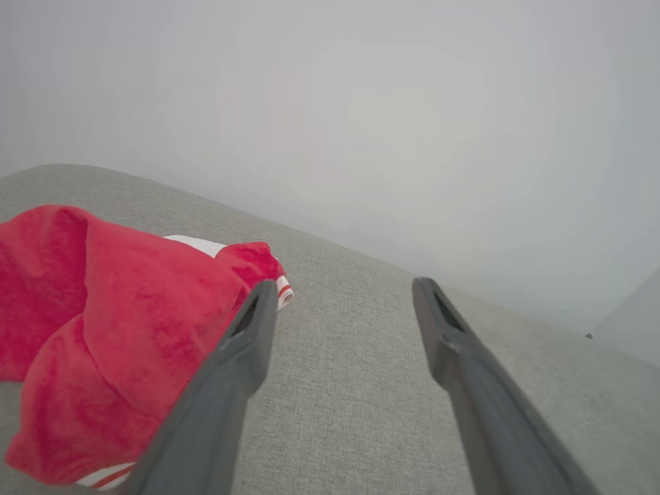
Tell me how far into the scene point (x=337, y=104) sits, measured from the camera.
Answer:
50.8 cm.
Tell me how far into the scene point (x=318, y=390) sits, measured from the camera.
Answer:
26.0 cm.
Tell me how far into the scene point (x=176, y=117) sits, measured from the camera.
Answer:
52.7 cm.
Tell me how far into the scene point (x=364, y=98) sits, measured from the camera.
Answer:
50.2 cm.
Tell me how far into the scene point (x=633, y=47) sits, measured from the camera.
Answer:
45.6 cm.
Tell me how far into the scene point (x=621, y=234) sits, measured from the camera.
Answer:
62.7 cm.
